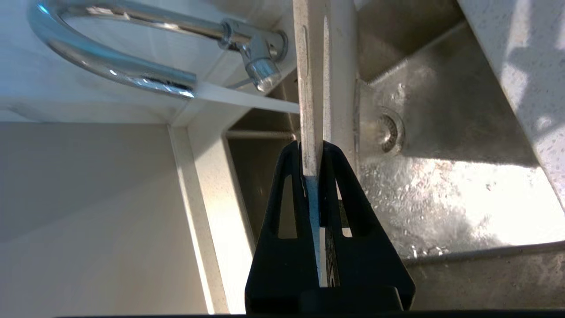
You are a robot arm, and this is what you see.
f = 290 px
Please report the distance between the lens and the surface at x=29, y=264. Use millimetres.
Approx. 531 mm.
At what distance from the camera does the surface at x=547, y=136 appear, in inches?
Approx. 9.1 in.
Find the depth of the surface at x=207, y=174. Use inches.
Approx. 29.0 in.
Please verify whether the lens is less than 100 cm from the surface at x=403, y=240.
Yes.
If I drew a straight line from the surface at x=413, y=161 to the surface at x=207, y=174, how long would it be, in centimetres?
Approx. 48.9 cm.
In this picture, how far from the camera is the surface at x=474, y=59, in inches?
Approx. 17.7 in.
